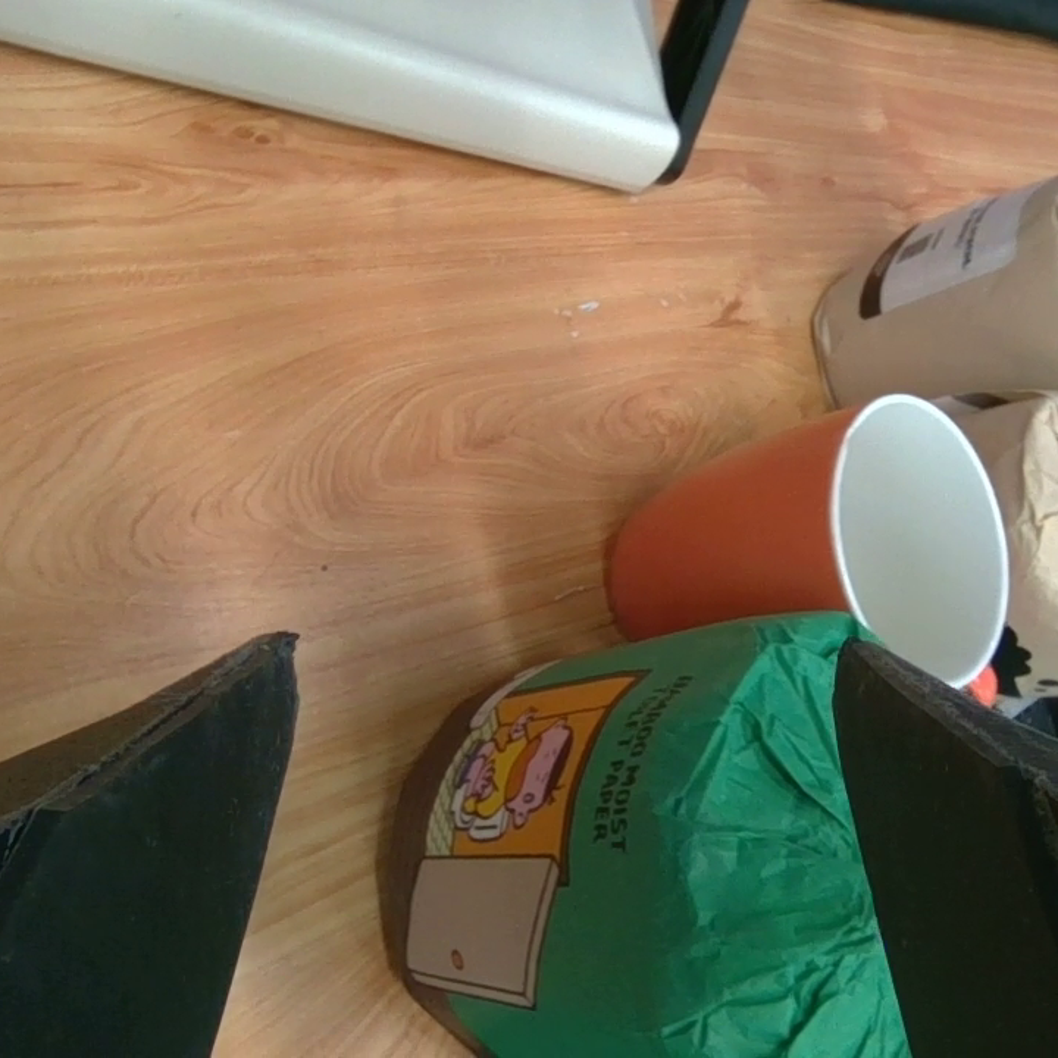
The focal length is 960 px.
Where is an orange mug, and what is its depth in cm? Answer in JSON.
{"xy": [826, 501], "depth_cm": 24.0}
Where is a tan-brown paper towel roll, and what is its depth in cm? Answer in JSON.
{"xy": [1029, 296], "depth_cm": 33.9}
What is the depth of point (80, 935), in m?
0.083
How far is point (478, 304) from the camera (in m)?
0.307
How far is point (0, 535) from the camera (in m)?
0.215
